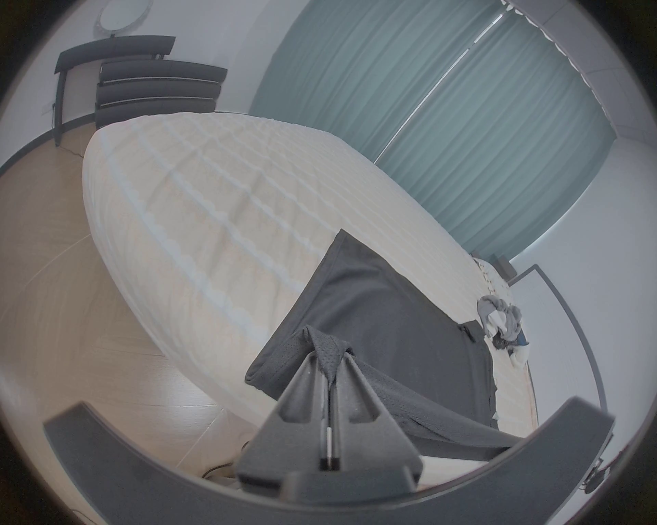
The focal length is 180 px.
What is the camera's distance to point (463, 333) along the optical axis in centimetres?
37.6

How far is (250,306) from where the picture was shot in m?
0.172

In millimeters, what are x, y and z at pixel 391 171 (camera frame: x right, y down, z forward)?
(583, -829, 1459)

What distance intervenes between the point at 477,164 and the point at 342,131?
1.251m

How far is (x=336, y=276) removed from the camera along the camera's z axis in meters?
0.259

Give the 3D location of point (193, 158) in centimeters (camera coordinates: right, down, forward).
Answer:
(-23.8, -18.6, 24.1)

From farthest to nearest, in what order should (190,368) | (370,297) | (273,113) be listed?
(273,113), (370,297), (190,368)

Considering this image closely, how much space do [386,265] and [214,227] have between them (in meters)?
0.298

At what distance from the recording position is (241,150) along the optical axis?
0.343 meters

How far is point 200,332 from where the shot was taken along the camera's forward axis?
0.138 metres

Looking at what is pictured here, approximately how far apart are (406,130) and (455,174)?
57.8 centimetres

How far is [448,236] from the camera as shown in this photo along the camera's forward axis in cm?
112.2

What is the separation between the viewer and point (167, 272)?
0.143 metres

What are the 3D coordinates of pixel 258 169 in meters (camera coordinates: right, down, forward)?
(-0.142, -0.191, 0.325)

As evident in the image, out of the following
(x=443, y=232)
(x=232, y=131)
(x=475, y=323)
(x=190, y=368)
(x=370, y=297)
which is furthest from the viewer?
(x=443, y=232)

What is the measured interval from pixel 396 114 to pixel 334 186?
1.394 metres

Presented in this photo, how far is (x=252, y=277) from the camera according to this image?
0.630ft

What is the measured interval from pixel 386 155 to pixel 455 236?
1025 mm

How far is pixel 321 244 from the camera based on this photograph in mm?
291

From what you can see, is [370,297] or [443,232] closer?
[370,297]

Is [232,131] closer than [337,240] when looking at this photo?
No

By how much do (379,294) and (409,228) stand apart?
445 millimetres

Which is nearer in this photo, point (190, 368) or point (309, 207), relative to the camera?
point (190, 368)
